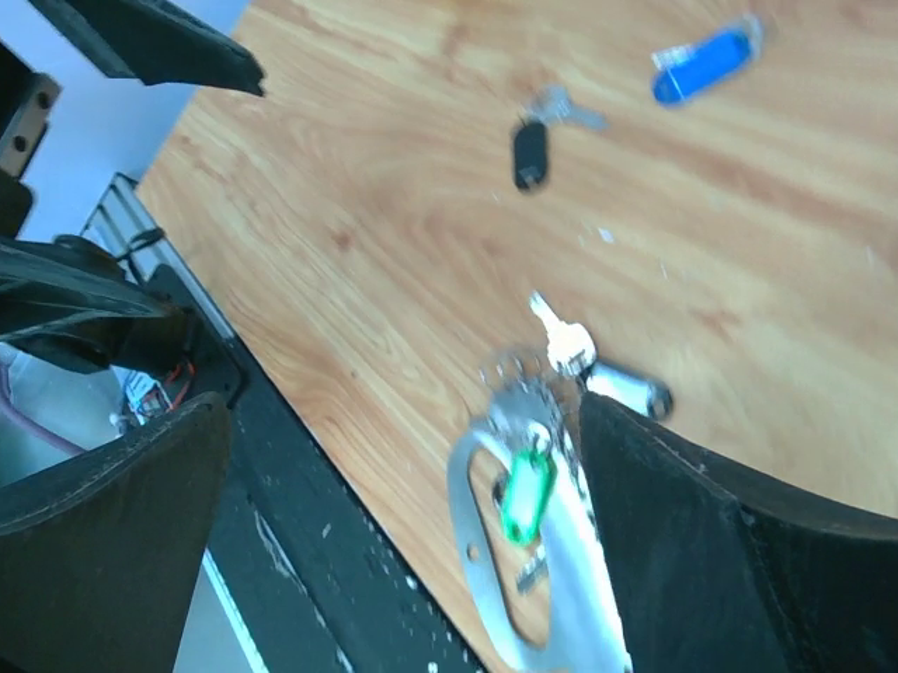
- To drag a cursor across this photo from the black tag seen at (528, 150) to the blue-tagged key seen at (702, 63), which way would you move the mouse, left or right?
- right
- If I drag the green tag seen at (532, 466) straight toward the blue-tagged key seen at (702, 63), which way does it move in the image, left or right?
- right
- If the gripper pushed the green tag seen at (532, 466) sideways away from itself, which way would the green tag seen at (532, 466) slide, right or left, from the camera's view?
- right
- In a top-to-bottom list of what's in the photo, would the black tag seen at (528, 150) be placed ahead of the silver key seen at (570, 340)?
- yes
